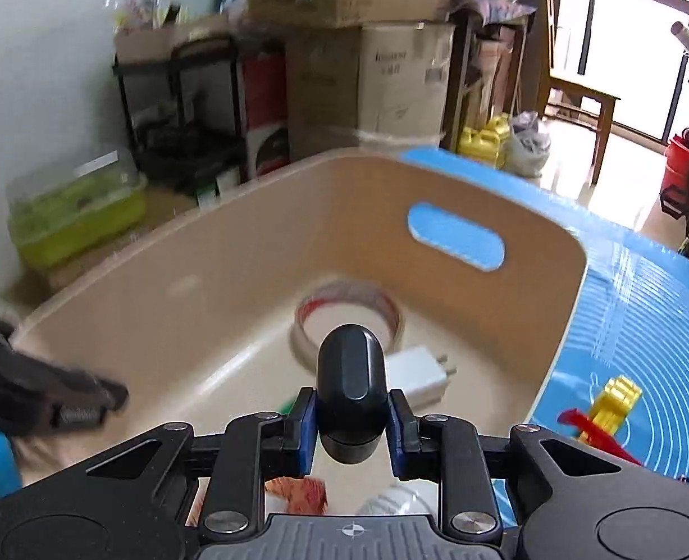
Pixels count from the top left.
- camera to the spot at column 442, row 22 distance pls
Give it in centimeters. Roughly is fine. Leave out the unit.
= 95
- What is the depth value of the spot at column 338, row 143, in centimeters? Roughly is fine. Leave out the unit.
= 97
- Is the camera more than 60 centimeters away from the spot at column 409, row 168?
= no
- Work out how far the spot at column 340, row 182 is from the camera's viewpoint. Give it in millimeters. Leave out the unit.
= 313
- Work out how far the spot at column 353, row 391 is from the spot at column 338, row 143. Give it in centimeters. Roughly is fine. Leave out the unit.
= 92
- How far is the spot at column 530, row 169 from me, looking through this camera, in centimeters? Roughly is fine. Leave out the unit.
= 156
